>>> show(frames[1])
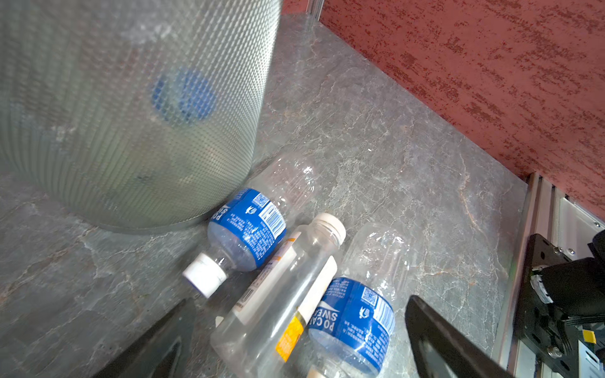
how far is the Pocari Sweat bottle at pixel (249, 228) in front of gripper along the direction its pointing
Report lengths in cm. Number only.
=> 8.9
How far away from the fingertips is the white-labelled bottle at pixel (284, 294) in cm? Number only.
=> 8.4
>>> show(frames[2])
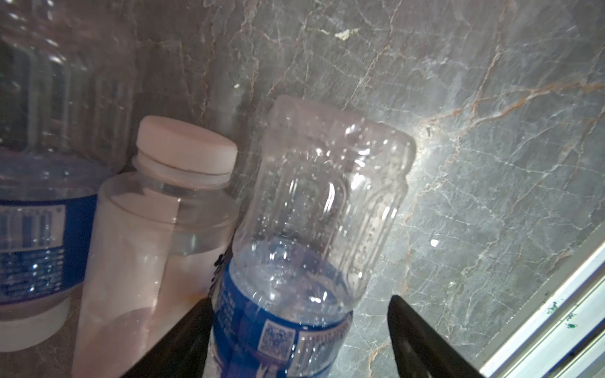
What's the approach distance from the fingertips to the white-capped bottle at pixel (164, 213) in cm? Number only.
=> 0.8
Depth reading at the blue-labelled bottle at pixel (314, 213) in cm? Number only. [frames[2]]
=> 13.3
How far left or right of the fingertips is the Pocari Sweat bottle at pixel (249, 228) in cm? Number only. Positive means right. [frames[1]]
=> -4.2
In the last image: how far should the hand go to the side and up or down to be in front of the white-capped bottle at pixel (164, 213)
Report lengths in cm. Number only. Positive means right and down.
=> -5.1, -4.3
